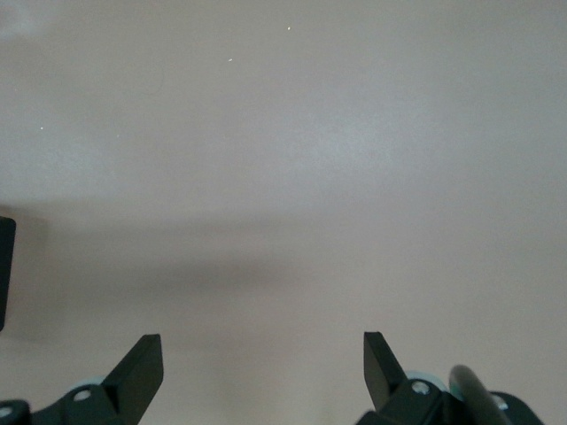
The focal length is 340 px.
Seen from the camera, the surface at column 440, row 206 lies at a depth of 611 mm.
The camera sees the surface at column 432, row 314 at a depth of 631 mm.
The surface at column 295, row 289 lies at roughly 633 mm from the camera.
